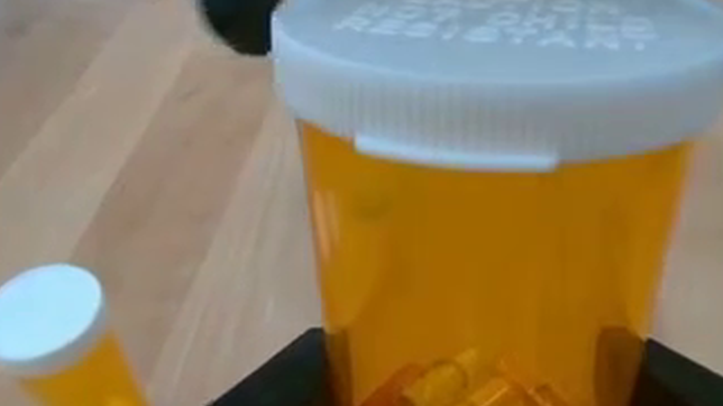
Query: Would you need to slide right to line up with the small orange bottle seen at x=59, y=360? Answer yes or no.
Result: No
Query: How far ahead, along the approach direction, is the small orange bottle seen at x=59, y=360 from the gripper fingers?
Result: 36 millimeters
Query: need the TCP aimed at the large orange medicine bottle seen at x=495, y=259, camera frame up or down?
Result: Up
